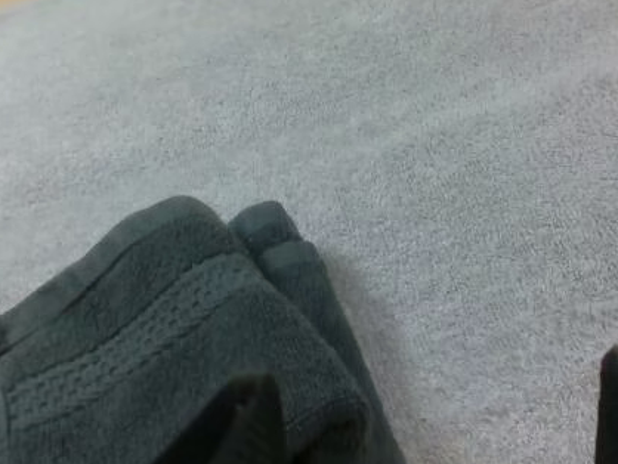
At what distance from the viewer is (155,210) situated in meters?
0.393

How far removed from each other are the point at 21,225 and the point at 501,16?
11.08 inches

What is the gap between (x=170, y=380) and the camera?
1.145 ft

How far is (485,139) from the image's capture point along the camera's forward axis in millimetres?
441

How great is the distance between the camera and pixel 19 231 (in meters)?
0.481

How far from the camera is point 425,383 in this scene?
36.5 centimetres

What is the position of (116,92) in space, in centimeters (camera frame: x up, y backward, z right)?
(8.1, -53.6, -11.2)

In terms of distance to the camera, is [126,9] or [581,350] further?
[126,9]

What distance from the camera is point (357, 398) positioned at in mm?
303

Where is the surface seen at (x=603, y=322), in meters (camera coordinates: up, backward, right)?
(-0.037, -0.361, 0.120)

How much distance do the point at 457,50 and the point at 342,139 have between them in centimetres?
8.4

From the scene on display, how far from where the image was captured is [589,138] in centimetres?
42.5

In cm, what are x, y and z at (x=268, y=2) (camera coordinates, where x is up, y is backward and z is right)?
(14.2, -55.7, -2.5)

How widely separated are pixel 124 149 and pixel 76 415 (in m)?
0.188

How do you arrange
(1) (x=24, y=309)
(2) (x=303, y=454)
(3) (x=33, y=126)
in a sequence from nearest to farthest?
(2) (x=303, y=454), (1) (x=24, y=309), (3) (x=33, y=126)

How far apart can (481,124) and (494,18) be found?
0.083 m

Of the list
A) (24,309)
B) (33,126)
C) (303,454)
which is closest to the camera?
(303,454)

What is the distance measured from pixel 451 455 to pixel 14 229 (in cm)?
26.4

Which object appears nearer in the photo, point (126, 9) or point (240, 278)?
point (240, 278)

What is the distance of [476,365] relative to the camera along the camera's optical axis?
36.4 centimetres

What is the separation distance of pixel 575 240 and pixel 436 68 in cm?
13.9

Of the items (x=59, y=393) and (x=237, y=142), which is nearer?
(x=59, y=393)

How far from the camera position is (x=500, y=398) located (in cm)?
35.2
